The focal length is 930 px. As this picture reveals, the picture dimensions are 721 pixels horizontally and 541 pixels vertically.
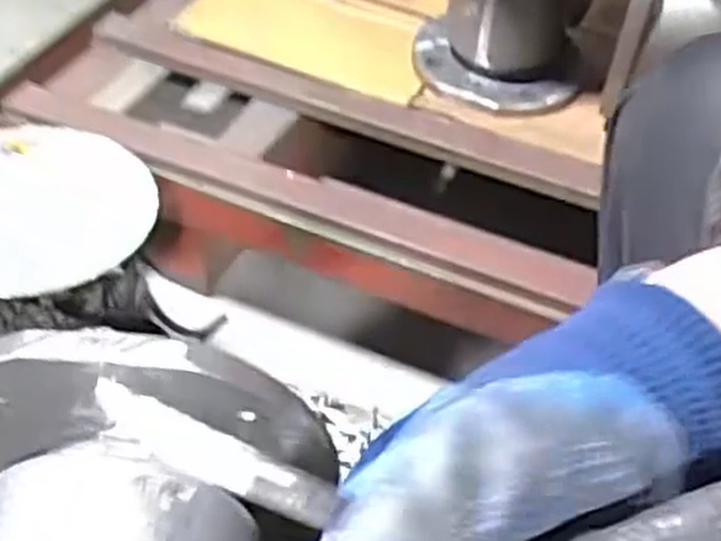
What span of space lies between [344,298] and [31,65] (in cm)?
39.2

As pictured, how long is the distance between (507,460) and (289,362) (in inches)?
25.81

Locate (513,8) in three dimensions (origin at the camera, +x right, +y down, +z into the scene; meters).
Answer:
(0.142, -0.244, 0.868)

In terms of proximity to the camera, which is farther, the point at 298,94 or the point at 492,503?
the point at 298,94

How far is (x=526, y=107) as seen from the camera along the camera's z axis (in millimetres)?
939

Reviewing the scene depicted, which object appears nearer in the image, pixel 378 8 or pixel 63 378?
pixel 63 378

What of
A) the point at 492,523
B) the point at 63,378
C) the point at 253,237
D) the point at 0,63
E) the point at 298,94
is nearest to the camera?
the point at 492,523

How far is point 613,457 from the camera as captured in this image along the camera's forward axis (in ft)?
0.75

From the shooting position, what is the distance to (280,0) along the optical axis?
3.527ft

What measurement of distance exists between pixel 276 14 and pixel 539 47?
318mm

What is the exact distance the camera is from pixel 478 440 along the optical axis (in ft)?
0.69

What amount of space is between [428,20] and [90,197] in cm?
53.3

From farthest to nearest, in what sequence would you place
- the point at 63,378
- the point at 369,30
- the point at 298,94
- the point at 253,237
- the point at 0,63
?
the point at 0,63 → the point at 369,30 → the point at 298,94 → the point at 253,237 → the point at 63,378

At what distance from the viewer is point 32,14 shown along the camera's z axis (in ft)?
3.84

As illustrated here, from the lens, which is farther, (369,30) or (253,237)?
(369,30)

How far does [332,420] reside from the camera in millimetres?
549

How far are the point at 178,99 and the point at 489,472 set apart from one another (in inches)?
39.23

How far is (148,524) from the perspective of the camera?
1.071ft

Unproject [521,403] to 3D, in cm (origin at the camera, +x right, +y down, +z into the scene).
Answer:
(3.8, 3.2, 22.3)

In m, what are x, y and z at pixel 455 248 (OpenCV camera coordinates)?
(0.081, -0.019, 0.800)

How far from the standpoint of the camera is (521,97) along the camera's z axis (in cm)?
94.5

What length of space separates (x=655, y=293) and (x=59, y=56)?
0.81 metres

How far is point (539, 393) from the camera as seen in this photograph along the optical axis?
0.23 meters
